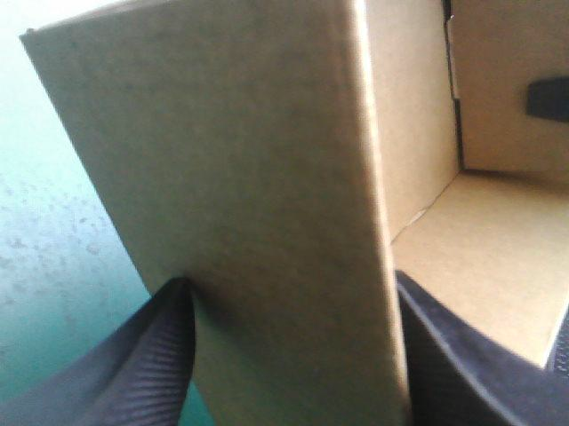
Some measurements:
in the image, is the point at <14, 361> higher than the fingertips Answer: No.
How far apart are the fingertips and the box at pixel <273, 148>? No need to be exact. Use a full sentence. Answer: The straight-line distance between the gripper tips and the box at pixel <273, 148> is 6cm.
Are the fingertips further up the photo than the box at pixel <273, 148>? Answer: No.
